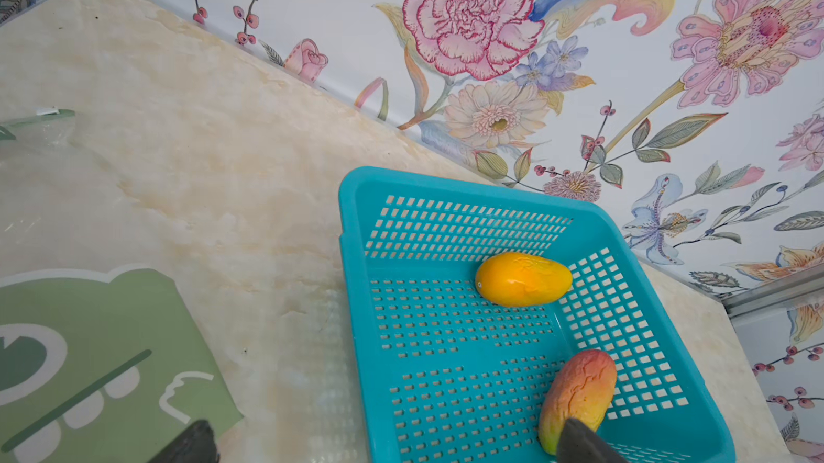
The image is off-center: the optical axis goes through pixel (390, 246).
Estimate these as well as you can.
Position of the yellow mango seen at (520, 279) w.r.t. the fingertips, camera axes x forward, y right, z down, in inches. (10.9, 5.5, -0.5)
